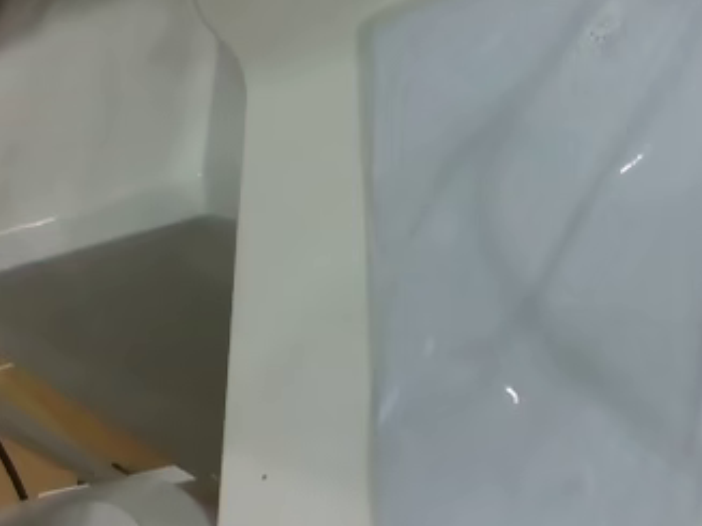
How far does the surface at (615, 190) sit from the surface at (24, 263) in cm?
78.8
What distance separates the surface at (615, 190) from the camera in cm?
33.6
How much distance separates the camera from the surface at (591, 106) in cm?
35.2
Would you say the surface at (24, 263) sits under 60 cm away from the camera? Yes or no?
no
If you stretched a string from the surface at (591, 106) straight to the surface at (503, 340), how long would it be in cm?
7.0
